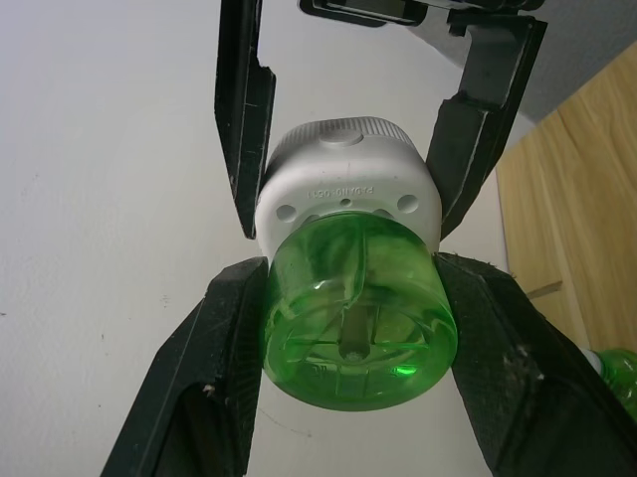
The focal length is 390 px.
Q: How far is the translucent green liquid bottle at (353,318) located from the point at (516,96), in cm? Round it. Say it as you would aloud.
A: seven centimetres
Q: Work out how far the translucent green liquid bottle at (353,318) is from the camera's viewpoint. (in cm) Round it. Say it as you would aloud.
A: eight centimetres
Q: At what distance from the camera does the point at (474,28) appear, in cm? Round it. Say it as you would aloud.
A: eleven centimetres
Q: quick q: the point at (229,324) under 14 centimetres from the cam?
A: yes
